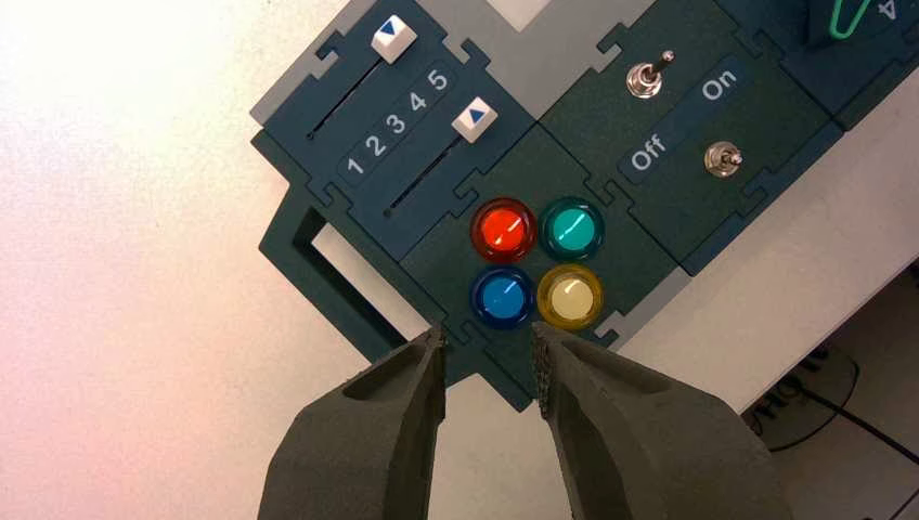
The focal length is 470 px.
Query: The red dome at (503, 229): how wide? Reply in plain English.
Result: Something like 3.2 centimeters.
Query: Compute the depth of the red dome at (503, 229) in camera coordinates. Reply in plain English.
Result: Its depth is about 22.6 centimeters.
